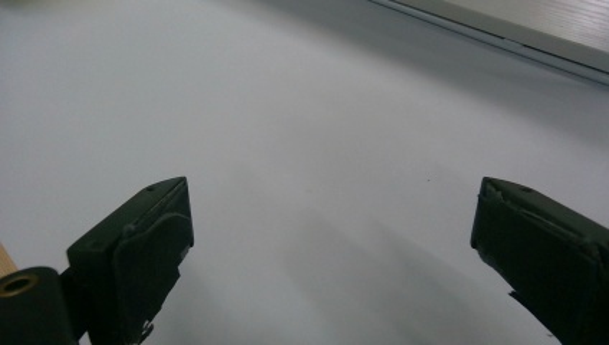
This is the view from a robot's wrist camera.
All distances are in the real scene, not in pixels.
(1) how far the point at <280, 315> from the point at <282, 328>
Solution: Estimated: 0.2 inches.
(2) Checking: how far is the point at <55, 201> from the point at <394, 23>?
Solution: approx 8.7 inches
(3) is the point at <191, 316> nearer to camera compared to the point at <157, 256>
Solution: No
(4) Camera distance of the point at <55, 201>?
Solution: Approximately 6.3 inches.
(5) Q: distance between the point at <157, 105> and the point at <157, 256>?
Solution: Around 5.4 inches, point to point.
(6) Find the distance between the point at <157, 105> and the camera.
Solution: I'd estimate 7.3 inches.
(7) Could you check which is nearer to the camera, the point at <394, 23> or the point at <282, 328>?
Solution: The point at <282, 328> is closer.
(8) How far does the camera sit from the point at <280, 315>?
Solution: Estimated at 4.8 inches.
